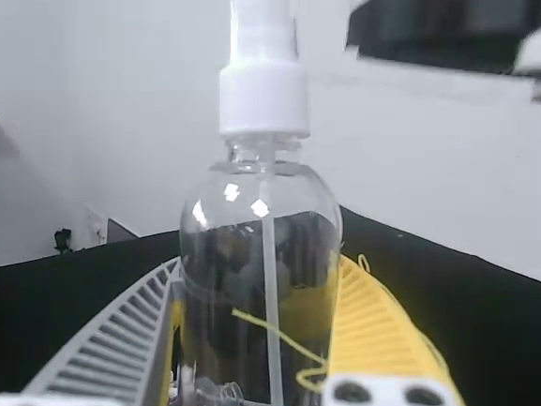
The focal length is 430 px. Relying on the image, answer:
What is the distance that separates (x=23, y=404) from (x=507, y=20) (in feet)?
0.600

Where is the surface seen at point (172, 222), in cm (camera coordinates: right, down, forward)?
(-26.2, 5.3, 113.6)

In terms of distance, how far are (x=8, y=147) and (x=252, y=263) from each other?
5.410 feet

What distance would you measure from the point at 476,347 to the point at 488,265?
17.1 cm

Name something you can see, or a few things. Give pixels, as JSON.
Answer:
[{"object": "clear plastic bottle", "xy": [262, 279]}]

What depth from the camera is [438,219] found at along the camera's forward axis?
0.611 metres

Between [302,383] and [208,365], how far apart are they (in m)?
0.024

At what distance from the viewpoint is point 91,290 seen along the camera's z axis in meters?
0.433

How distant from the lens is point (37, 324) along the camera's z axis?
367 millimetres

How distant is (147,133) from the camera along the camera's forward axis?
116.2 centimetres

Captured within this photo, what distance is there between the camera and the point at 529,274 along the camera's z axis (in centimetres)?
54.5

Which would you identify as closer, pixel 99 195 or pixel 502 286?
pixel 502 286

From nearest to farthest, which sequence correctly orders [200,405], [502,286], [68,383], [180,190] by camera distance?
[68,383], [200,405], [502,286], [180,190]

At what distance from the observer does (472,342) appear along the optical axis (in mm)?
436

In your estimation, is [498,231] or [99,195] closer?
[498,231]

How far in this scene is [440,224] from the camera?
61.0 centimetres

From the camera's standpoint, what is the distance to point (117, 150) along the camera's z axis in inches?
51.07

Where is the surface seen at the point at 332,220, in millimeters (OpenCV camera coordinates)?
(16, 5, 113)
